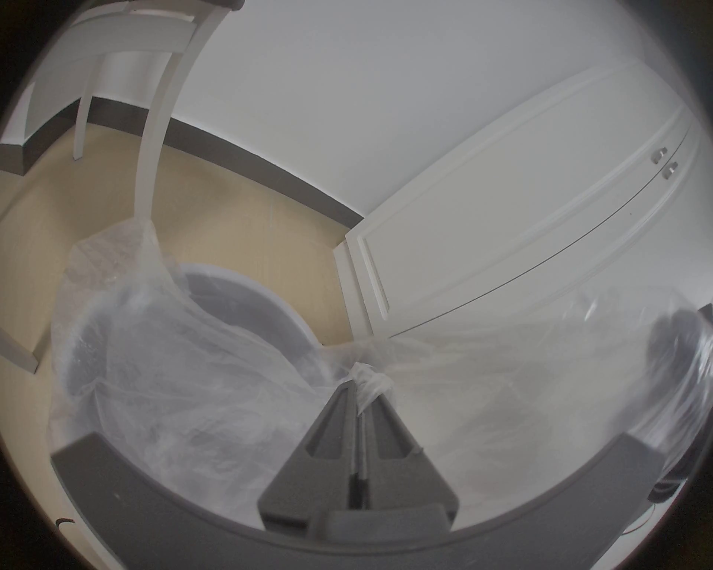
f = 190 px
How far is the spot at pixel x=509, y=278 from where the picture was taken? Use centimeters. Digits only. 32.2
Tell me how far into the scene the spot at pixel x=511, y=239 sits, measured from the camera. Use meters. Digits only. 0.329
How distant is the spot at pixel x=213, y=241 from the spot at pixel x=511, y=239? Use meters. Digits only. 0.669
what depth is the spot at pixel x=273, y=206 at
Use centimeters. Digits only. 60.9
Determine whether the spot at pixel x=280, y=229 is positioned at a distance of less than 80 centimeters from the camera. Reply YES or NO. YES.
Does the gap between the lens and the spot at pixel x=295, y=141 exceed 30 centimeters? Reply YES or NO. YES.
